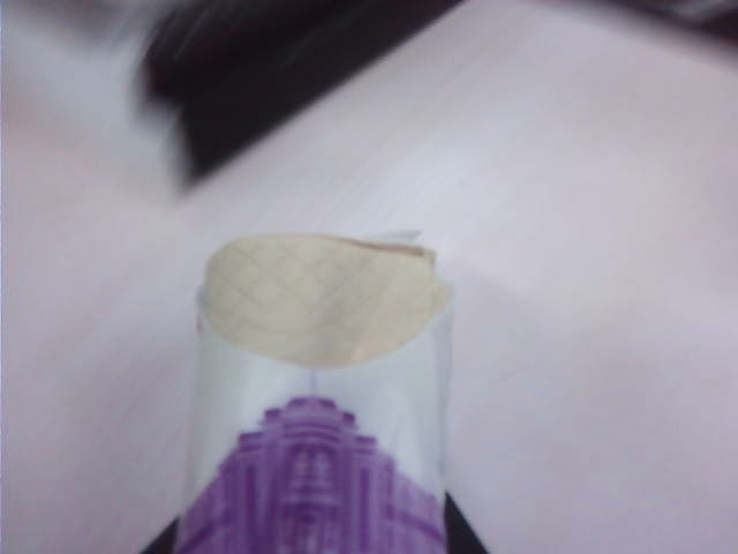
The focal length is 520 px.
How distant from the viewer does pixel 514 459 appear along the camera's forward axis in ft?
0.51

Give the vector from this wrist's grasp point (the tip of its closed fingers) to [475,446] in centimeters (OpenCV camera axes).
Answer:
(3.8, 1.2, 6.1)

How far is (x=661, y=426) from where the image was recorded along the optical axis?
16.5 cm

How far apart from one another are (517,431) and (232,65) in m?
0.18

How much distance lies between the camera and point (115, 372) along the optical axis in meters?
0.16

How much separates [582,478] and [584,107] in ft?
0.65

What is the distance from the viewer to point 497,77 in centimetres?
28.7

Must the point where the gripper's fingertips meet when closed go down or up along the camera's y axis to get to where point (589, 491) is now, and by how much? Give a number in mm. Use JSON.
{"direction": "down", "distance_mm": 23}

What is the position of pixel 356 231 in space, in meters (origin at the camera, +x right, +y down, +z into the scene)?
(-0.009, -0.018, 0.205)

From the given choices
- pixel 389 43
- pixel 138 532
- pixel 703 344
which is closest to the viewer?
pixel 138 532

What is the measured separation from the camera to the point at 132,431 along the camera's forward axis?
0.15 m

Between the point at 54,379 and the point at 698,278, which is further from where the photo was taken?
the point at 698,278

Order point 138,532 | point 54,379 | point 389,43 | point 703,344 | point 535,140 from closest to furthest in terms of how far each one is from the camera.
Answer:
point 138,532, point 54,379, point 703,344, point 535,140, point 389,43

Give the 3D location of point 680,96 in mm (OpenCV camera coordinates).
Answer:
(168, -101, 293)

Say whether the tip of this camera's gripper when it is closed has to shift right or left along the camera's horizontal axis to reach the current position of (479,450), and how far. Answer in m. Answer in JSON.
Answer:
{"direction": "right", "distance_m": 0.039}

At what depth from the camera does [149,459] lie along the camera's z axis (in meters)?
0.14

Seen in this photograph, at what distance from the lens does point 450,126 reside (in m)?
0.26

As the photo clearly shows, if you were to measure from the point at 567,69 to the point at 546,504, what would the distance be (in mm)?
245

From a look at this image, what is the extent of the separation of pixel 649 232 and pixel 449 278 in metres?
0.09

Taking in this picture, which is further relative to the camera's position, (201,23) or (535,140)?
(535,140)

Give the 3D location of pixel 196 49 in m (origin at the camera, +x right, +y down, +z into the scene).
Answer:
(-0.070, -0.088, 0.201)

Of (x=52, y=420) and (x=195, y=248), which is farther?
(x=195, y=248)

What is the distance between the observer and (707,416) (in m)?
0.17

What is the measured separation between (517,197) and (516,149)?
0.03 meters

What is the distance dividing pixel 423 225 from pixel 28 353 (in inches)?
5.60

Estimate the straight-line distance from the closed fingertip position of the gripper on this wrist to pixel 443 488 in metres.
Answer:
0.06

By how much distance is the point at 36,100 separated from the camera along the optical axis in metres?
0.21
